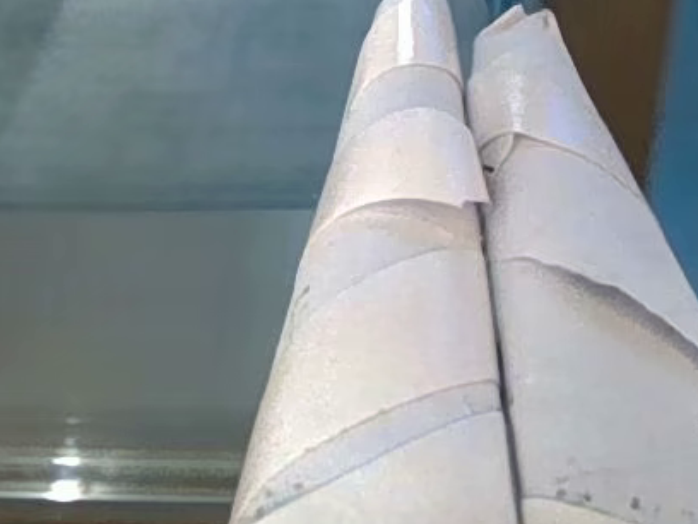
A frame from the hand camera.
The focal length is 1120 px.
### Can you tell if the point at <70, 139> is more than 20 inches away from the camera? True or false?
True

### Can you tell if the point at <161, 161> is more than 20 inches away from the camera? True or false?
True

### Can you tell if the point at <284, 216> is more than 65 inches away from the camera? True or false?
False

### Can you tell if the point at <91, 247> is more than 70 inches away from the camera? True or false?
False

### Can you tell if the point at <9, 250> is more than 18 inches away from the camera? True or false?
True

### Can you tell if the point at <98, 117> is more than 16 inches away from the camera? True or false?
True

